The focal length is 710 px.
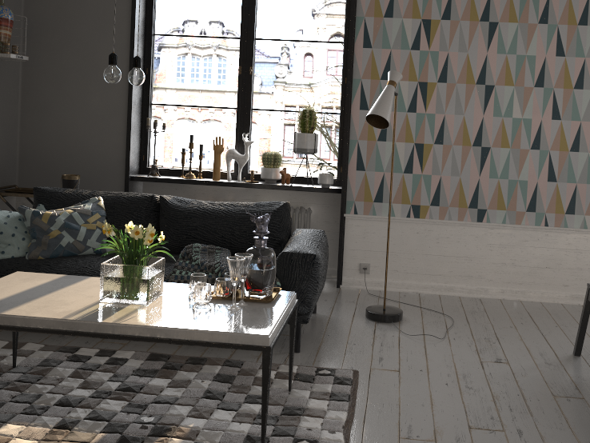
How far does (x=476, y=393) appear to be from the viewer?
3.69m

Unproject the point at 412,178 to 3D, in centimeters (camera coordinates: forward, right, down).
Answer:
(559, 94, -34)

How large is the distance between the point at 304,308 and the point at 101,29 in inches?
122

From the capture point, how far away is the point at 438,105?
547cm

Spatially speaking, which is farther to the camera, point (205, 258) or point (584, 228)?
point (584, 228)

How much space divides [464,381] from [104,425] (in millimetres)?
1844

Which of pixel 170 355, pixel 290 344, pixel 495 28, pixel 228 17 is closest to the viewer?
pixel 290 344

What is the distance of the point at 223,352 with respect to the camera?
4.17 m

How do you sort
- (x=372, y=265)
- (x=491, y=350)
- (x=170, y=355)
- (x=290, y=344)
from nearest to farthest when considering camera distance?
(x=290, y=344)
(x=170, y=355)
(x=491, y=350)
(x=372, y=265)

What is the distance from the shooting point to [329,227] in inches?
237

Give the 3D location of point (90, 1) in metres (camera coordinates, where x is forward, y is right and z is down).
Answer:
(5.77, -1.68, -1.80)

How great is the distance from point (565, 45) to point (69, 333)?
4184 mm

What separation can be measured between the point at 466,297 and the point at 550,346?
1198 millimetres

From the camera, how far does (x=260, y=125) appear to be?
36.9 meters

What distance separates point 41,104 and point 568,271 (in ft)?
14.7

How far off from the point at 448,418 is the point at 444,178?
8.38 ft

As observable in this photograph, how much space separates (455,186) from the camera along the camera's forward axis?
5545mm

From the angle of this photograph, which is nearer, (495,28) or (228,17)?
(495,28)

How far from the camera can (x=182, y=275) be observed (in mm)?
4236

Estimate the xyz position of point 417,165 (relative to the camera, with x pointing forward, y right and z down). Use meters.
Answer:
(5.57, 0.98, -0.45)

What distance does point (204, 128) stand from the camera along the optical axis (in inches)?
1471

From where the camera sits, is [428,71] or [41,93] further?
[41,93]

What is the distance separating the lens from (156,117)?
1483 inches
